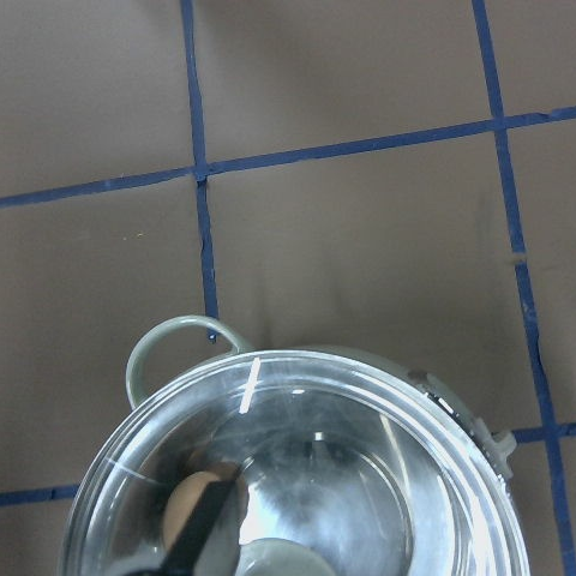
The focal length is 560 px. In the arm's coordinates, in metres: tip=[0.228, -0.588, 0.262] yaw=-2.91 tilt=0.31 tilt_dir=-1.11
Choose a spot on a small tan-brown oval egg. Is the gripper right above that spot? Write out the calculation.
Small tan-brown oval egg: pixel (183, 501)
Spot straight below the gripper: (406, 439)
Error right in the image ≈ -0.139 m
Error up in the image ≈ -0.035 m
Image right, in the arm's axes = (cos(yaw), sin(yaw)) = (cos(-2.91), sin(-2.91)) = (-0.973, -0.230)
Image up, in the arm's axes = (-sin(yaw), cos(yaw)) = (0.230, -0.973)
Move = error right * image right + error up * image up = -0.139 * (-0.973, -0.230) + (-0.035) * (0.230, -0.973) = (0.127, 0.066) m
New position = tip + move = (0.228, -0.588) + (0.127, 0.066) = (0.355, -0.522) m
Length of the move = sqrt(0.127^2 + 0.066^2) = 0.143 m
Lined up (within 0.02 m)? 0.143 >= 0.02, so no
